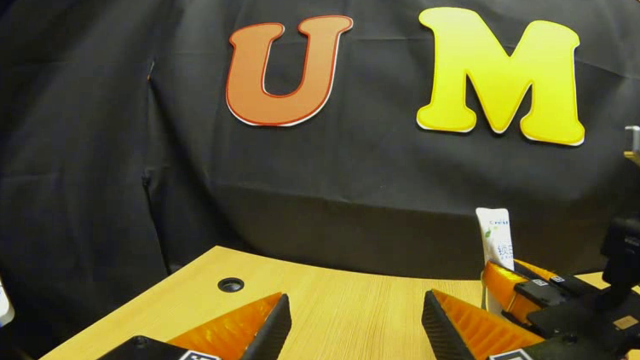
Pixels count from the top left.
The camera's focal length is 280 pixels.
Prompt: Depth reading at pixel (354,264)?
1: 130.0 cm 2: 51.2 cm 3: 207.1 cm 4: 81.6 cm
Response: 2

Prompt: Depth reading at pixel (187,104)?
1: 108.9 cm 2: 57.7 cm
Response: 2

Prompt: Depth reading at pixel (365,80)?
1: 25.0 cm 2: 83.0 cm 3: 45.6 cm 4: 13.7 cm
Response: 3

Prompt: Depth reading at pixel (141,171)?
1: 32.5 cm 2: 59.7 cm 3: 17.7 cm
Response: 2

